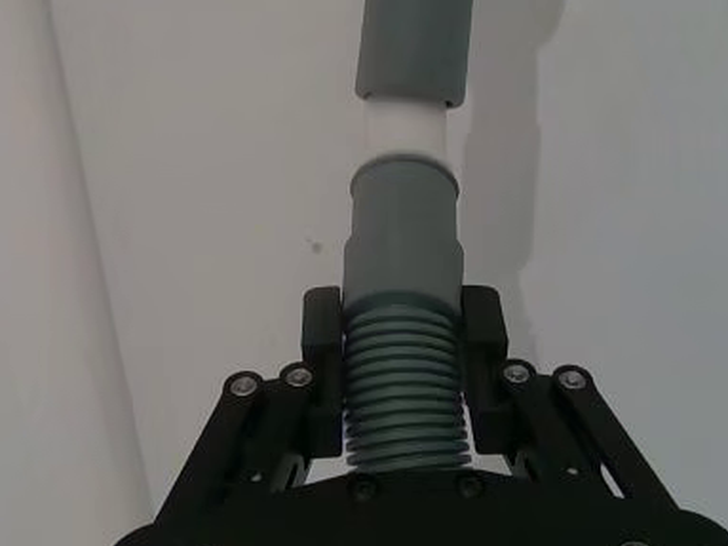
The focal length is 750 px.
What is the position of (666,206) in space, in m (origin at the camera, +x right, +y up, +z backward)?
(0.085, 0.019, -0.209)

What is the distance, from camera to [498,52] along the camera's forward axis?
250mm

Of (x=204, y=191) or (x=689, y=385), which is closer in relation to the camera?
(x=689, y=385)

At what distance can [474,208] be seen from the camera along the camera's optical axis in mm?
246

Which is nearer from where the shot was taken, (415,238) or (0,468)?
(415,238)

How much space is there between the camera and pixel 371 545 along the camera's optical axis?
0.354 feet

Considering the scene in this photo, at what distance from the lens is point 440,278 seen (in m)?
0.159

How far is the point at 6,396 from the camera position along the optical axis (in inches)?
15.53

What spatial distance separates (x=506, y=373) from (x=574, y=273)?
0.082m

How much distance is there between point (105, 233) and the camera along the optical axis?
0.373m

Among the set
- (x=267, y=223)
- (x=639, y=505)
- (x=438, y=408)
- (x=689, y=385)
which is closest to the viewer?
(x=639, y=505)

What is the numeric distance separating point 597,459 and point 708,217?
0.097m

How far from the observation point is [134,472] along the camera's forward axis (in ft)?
1.096

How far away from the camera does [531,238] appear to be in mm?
232

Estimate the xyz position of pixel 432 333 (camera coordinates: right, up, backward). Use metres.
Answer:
(0.014, -0.012, -0.155)

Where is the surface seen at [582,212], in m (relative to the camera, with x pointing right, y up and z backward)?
(0.066, 0.018, -0.223)

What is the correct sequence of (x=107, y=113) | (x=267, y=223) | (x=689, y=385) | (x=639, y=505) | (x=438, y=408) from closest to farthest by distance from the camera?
(x=639, y=505)
(x=438, y=408)
(x=689, y=385)
(x=267, y=223)
(x=107, y=113)

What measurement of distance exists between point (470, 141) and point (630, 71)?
5.6 cm

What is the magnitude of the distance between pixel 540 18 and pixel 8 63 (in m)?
0.359

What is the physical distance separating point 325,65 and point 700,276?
16.6 cm

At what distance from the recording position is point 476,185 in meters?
0.248

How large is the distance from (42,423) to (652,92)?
0.323 meters

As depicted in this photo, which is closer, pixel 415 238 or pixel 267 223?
pixel 415 238
